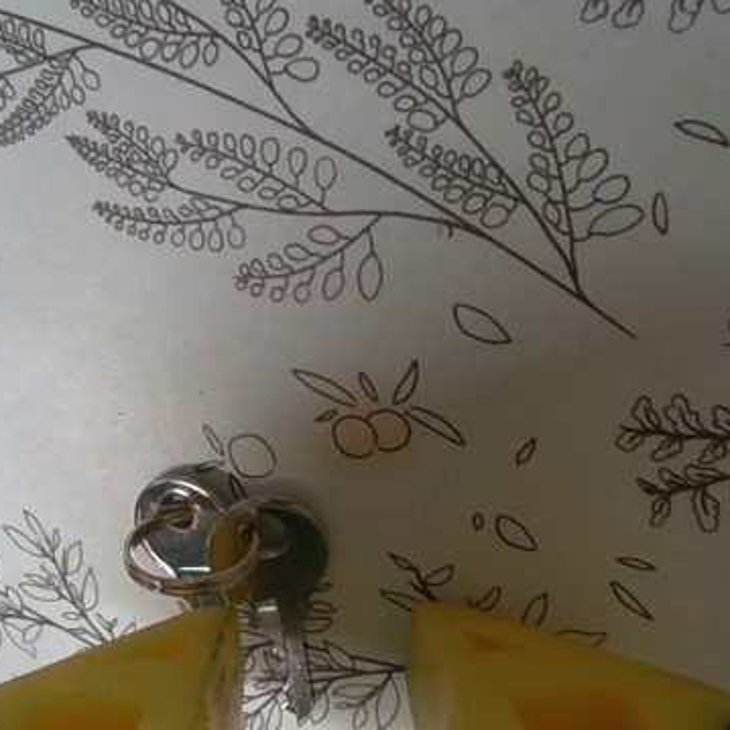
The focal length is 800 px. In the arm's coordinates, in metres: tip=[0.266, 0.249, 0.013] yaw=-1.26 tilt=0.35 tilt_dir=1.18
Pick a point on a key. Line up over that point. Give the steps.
Key: pixel (279, 588)
Where the gripper would land: (334, 630)
Gap right in the image ~ -0.007 m
Gap up in the image ~ 0.005 m
Image right, in the arm's axes = (cos(yaw), sin(yaw)) = (cos(-1.26), sin(-1.26)) = (0.306, -0.952)
Image up, in the arm's axes = (-sin(yaw), cos(yaw)) = (0.952, 0.306)
Move = gap right * image right + gap up * image up = -0.007 * (0.306, -0.952) + 0.005 * (0.952, 0.306) = (0.003, 0.008) m
Goal = tip + move = (0.266, 0.249) + (0.003, 0.008) = (0.269, 0.257) m
Distance to move = sqrt(0.003**2 + 0.008**2) = 0.009 m
Lined up already (within 0.02 m)? 0.009 < 0.02, so yes
